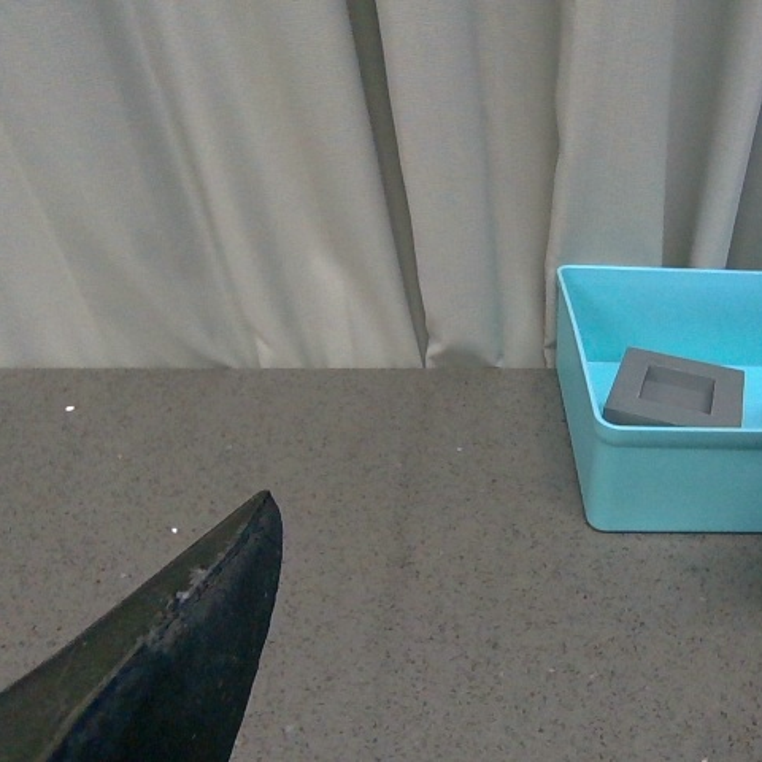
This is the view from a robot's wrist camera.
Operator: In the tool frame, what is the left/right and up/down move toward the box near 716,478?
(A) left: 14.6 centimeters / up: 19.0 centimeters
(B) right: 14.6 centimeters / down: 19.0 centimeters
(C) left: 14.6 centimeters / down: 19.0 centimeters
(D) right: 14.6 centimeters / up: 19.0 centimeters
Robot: (B) right: 14.6 centimeters / down: 19.0 centimeters
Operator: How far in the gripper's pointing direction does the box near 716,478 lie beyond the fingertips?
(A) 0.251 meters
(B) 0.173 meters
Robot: (A) 0.251 meters
